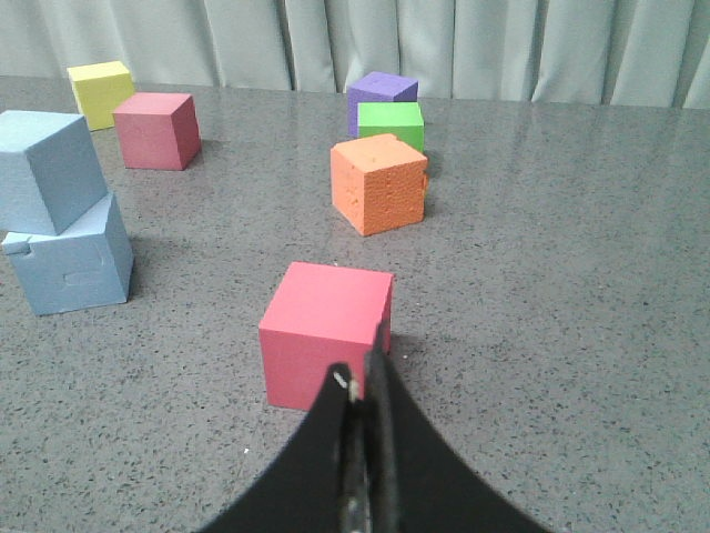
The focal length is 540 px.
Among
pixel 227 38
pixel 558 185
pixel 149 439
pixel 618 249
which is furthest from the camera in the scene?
pixel 227 38

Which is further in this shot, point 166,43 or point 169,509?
point 166,43

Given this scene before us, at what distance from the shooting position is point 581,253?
43.9 cm

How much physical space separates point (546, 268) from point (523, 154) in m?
0.213

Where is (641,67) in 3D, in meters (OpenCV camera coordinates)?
(0.365, -0.234, 0.693)

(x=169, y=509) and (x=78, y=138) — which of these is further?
(x=78, y=138)

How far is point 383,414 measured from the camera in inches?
3.51

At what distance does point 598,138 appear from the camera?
0.633 m

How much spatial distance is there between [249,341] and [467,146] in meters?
0.372

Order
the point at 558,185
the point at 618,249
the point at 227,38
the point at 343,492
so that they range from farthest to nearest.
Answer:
1. the point at 227,38
2. the point at 558,185
3. the point at 618,249
4. the point at 343,492

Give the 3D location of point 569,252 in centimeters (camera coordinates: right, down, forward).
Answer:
(17.5, -0.1, 44.1)

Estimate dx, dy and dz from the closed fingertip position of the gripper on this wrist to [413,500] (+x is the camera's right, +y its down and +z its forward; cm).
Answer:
(0.5, -0.2, -5.0)

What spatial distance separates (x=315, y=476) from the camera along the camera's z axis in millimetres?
73

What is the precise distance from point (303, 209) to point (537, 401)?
27.0 centimetres

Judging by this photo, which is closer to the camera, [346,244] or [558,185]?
[346,244]

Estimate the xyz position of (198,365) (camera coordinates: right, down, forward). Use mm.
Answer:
(-96, 70, 342)

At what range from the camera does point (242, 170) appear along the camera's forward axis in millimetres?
570

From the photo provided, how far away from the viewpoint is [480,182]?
0.543m

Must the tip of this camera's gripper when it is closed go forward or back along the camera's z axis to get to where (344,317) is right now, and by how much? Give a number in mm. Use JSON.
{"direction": "forward", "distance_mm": 171}

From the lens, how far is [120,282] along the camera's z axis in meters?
0.384

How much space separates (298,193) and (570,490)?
1.141 feet

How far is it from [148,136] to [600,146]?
1.595 feet

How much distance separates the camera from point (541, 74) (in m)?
0.718

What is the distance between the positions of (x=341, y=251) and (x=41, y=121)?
0.228 meters

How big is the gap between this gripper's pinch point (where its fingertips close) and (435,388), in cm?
22.0

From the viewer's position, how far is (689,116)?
0.687 meters

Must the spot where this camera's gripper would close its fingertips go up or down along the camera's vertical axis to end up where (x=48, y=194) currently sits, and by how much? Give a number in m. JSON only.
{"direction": "up", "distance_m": 0.068}
